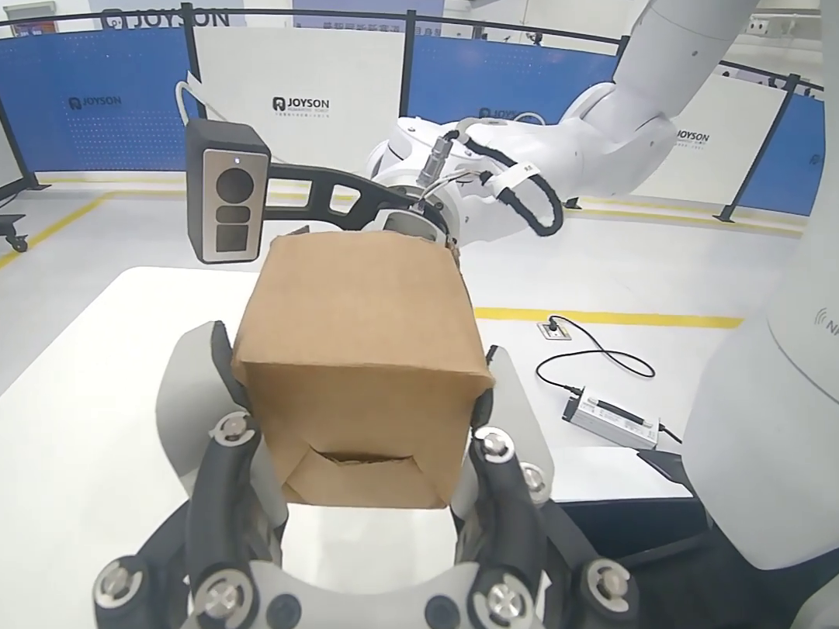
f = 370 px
Prompt: Tell me if the brown carton at x=359, y=361 would slide into a 94 mm opening without touching the sides. Write 1 for yes and 0 for no.
Response: 1

Prompt: Quick question, how long is the brown carton at x=359, y=361? (Unit: mm) Reply in plain English.
Response: At full length, the brown carton at x=359, y=361 measures close to 98 mm.

